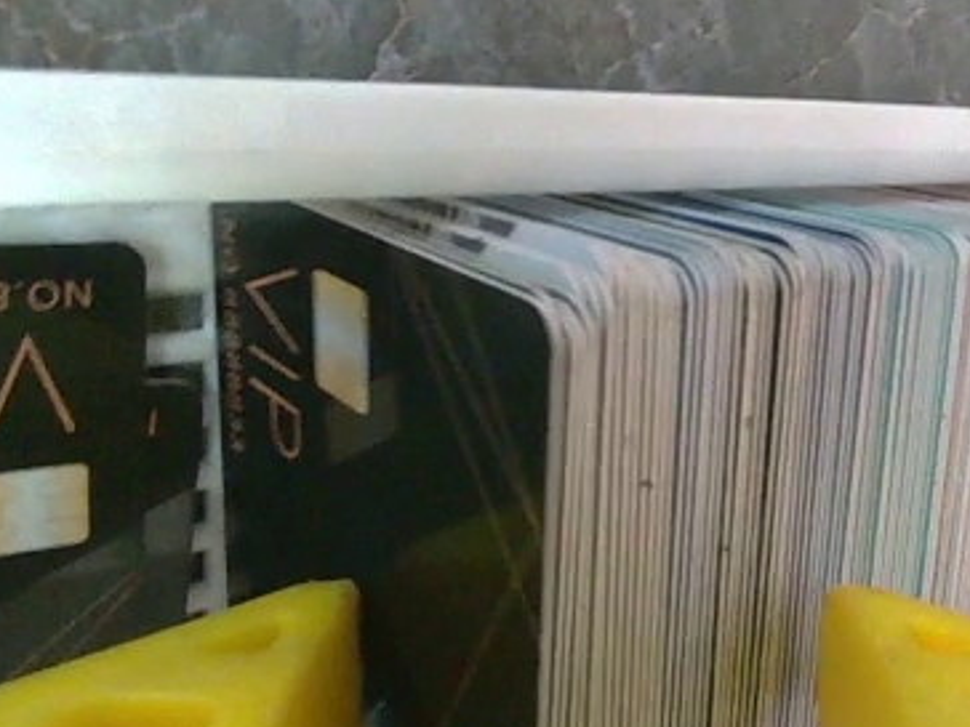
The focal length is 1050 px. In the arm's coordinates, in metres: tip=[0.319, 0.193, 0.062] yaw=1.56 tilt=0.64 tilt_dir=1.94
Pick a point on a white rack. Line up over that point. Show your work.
White rack: at (534, 121)
Spot straight below the gripper: (601, 635)
Offset right in the picture ≈ -0.004 m
Offset up in the picture ≈ 0.046 m
Picture right, in the arm's axes = (cos(yaw), sin(yaw)) = (cos(1.56), sin(1.56)) = (0.011, 1.000)
Picture up, in the arm's axes = (-sin(yaw), cos(yaw)) = (-1.000, 0.011)
Move = offset right × picture right + offset up × picture up = -0.004 × (0.011, 1.000) + 0.046 × (-1.000, 0.011) = (-0.046, -0.003) m
Target = tip + move = (0.319, 0.193) + (-0.046, -0.003) = (0.273, 0.190) m
Distance to move = √((-0.046)² + (-0.003)²) = 0.046 m
Already lined up (within 0.02 m)? 0.046 ≥ 0.02, so no
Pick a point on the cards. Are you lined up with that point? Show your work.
Cards: at (800, 387)
Spot straight below the gripper: (601, 635)
Offset right in the picture ≈ 0.012 m
Offset up in the picture ≈ 0.024 m
Picture right, in the arm's axes = (cos(yaw), sin(yaw)) = (cos(1.56), sin(1.56)) = (0.011, 1.000)
Picture up, in the arm's axes = (-sin(yaw), cos(yaw)) = (-1.000, 0.011)
Move = offset right × picture right + offset up × picture up = 0.012 × (0.011, 1.000) + 0.024 × (-1.000, 0.011) = (-0.024, 0.012) m
Target = tip + move = (0.319, 0.193) + (-0.024, 0.012) = (0.295, 0.205) m
Distance to move = √((-0.024)² + 0.012²) = 0.027 m
Lined up (within 0.02 m)? 0.027 ≥ 0.02, so no
